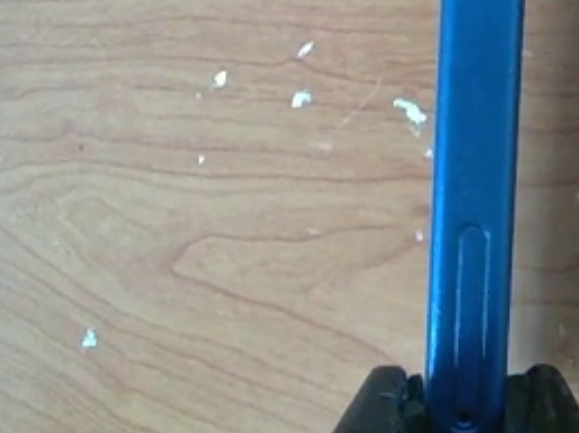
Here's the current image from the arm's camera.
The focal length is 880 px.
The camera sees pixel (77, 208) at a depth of 28 cm.
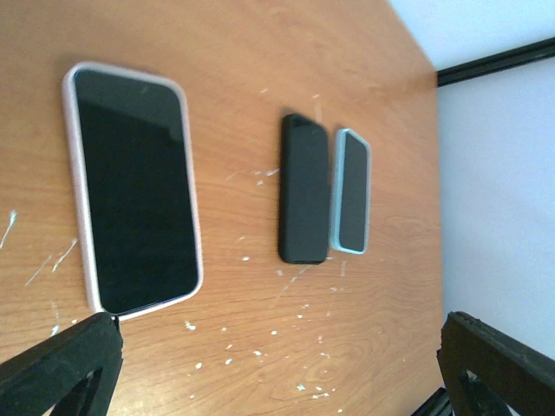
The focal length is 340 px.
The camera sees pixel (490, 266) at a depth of 71 cm.
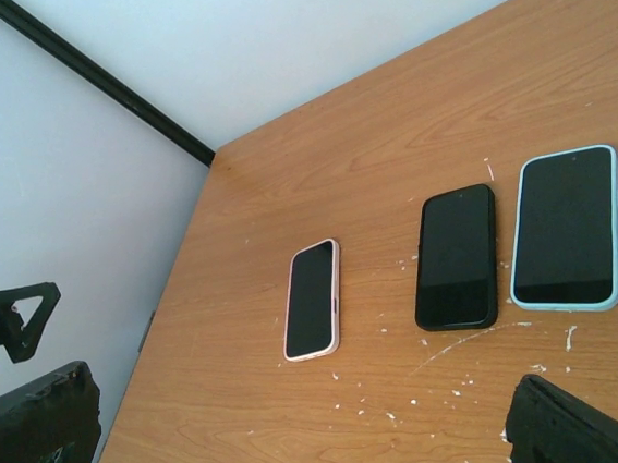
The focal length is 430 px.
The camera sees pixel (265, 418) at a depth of 49 cm.
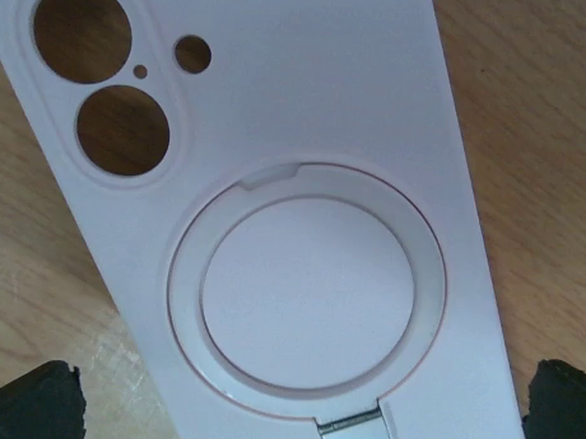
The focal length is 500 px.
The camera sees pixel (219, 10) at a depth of 9 cm.
